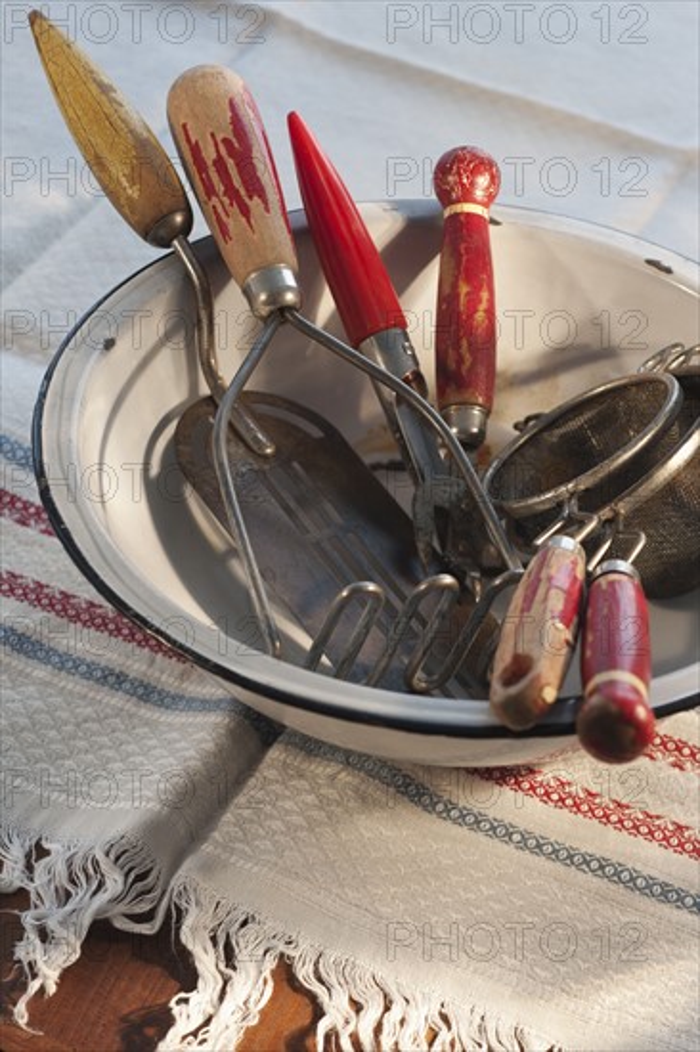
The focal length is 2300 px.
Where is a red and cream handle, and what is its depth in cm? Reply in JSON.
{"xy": [465, 291], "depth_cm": 76.8}
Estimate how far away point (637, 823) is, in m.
0.733
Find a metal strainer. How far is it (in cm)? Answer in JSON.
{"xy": [582, 446], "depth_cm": 75.8}
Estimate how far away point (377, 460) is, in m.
0.803
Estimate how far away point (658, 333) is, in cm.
78.6
